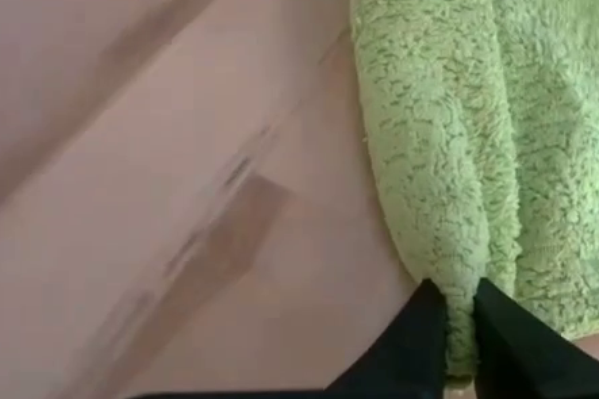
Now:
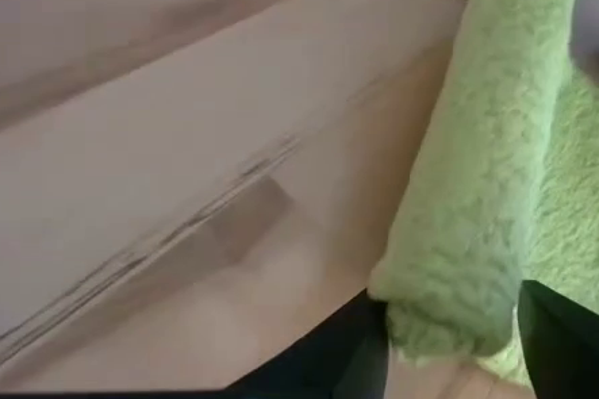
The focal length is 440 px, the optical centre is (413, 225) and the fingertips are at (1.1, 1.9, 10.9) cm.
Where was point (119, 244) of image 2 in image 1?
[123, 287]
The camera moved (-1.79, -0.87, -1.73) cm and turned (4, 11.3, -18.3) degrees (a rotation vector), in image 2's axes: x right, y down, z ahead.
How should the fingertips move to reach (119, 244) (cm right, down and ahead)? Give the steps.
Match in image 1: (123, 287)
Lens distortion: small
Without the rotation = (123, 287) rotated by (-4, -11.3, 18.3) degrees = (-35, 204)
Shift in x = -35 − 119 = -154 px
Pixels from centre = -35 − 413 = -448 px
Depth = (focal length × move right − pixels from centre × move ahead) ÷ shift = (440 × (-1.79) − (-448) × (-1.73)) ÷ (-154) = (-787.6 − 775.04) ÷ (-154) = -1562.64 ÷ (-154) = 10.1 cm
Right of the camera = (x − centre x) × depth ÷ focal length = (119 − 413) × 10.1 ÷ 440 = -6.7 cm
Down from the camera = (y − centre y) × depth ÷ focal length = (244 − 225) × 10.1 ÷ 440 = 0.4 cm
From the fingertips = (right, down, depth) − fingertips = (-6.7, 0.4, 10.1) − (1.1, 1.9, 10.9) = (-7.8, -1.5, -0.8) cm
Between the fingers? no
